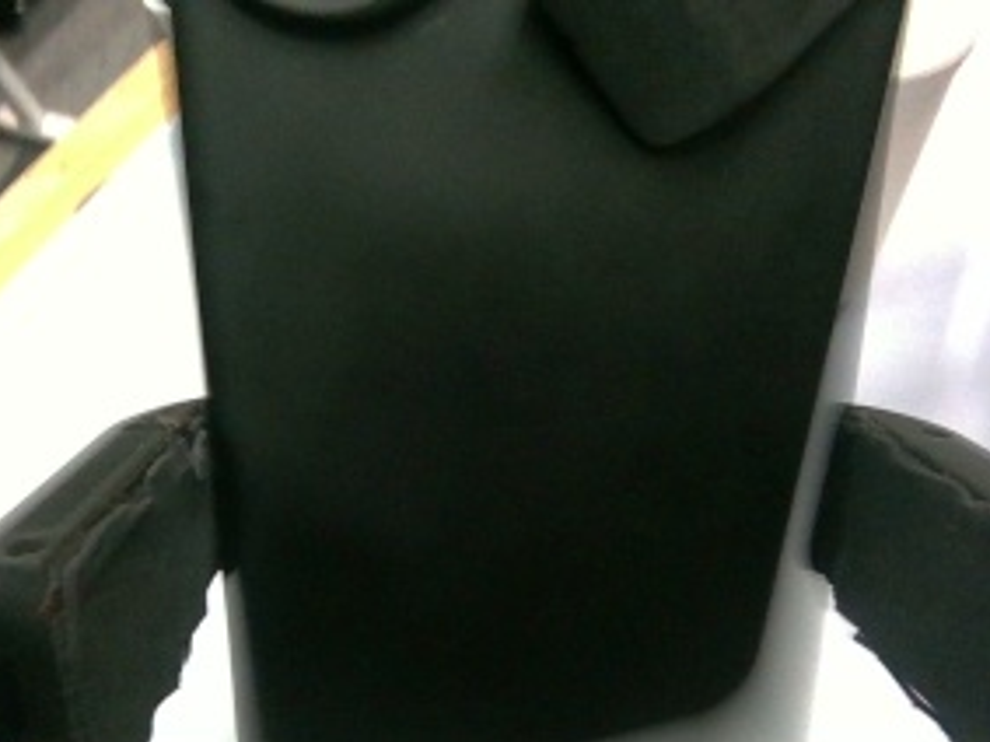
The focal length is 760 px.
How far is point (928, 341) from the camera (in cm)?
24.6
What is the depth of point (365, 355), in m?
0.088
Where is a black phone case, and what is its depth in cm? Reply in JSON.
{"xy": [519, 299], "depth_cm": 8.6}
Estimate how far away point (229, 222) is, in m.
0.085
